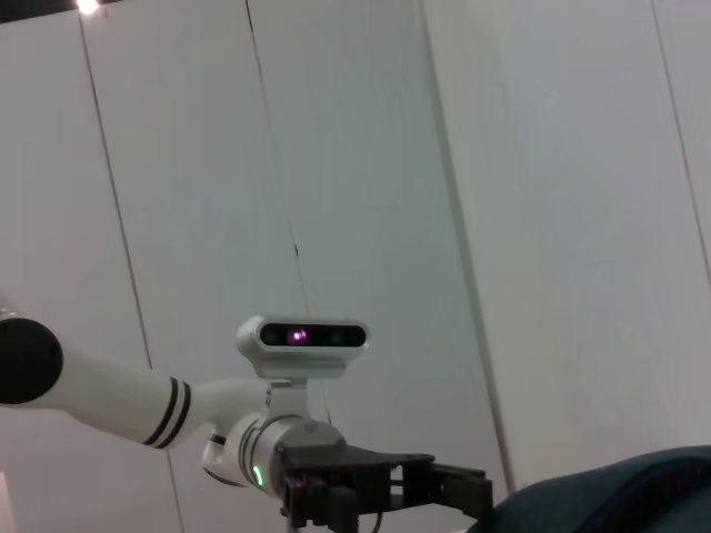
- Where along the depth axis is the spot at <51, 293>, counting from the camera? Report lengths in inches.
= 53.2
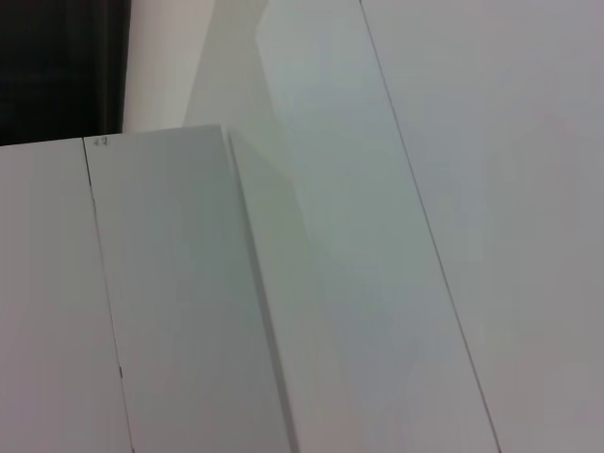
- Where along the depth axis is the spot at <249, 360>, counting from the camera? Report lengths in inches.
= 51.2
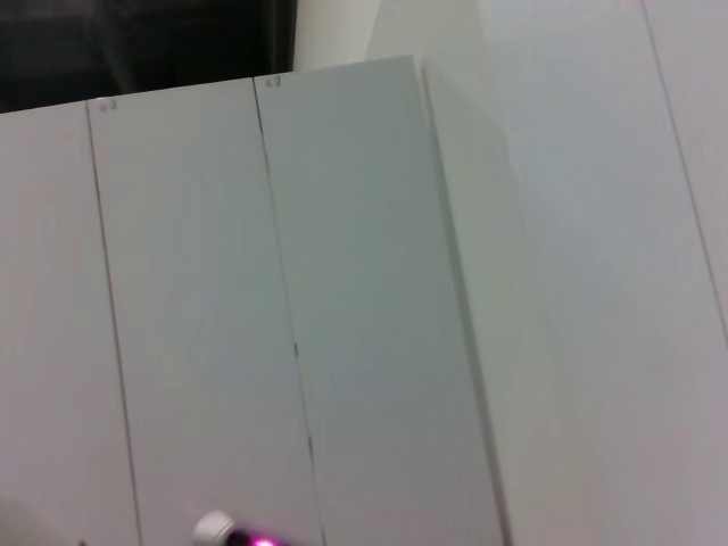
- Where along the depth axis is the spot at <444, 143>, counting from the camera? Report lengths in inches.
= 50.9
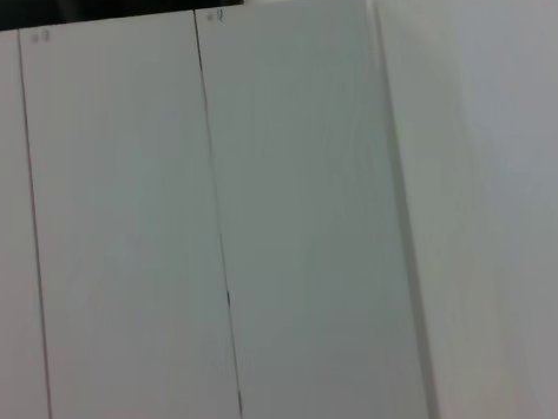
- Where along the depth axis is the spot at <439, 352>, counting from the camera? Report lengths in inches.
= 45.1
